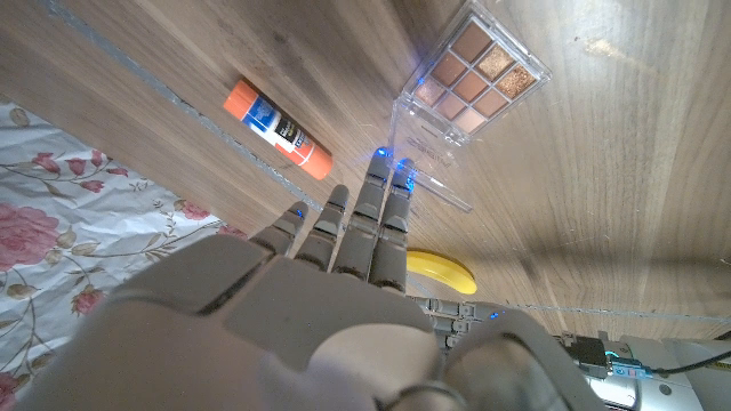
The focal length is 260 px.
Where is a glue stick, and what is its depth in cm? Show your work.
Location: (247, 104)
Edges: (271, 143), (289, 119)
Apparent span = √((289 - 271)² + (143 - 119)²) = 30 px
Real span ≈ 2.6 cm
Depth = focal length · real span / apparent span = 260 · 2.6 / 30 = 22.5 cm
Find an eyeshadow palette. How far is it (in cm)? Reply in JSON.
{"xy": [481, 72], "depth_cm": 16.8}
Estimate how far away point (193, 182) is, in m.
0.41
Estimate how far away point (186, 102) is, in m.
0.26
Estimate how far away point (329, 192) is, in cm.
33.9
